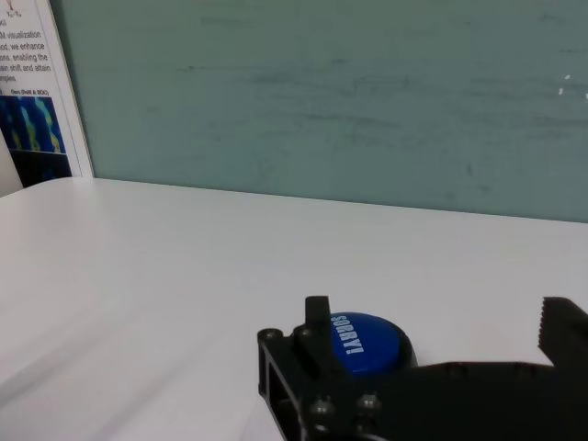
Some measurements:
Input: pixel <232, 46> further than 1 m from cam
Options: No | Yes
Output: No
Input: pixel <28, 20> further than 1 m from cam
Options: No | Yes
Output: No
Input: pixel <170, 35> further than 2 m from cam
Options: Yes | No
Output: No
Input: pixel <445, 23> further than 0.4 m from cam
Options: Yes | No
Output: Yes
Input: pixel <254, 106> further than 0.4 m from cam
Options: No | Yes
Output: Yes
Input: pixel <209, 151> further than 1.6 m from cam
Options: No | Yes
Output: No
